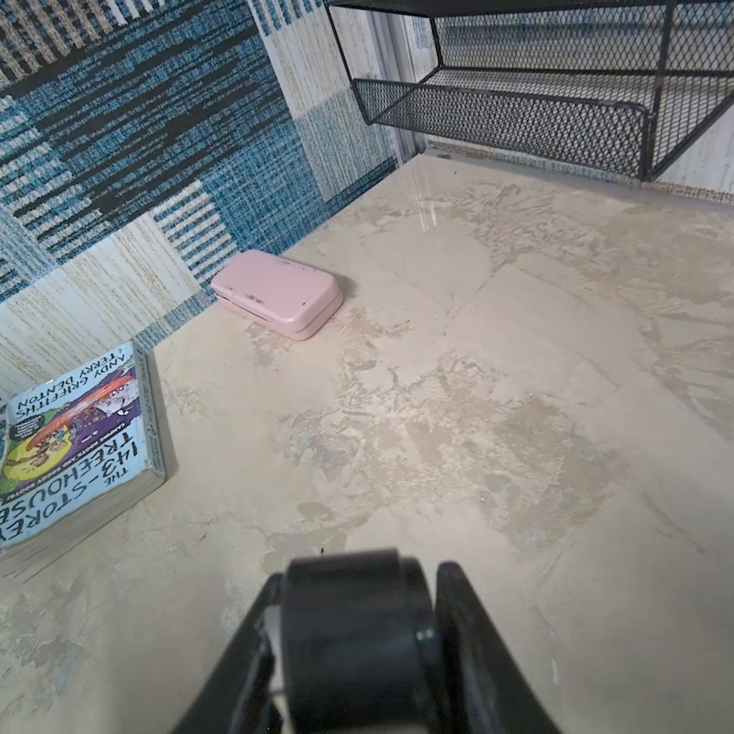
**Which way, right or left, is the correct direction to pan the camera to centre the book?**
left

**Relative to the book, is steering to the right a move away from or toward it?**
away from

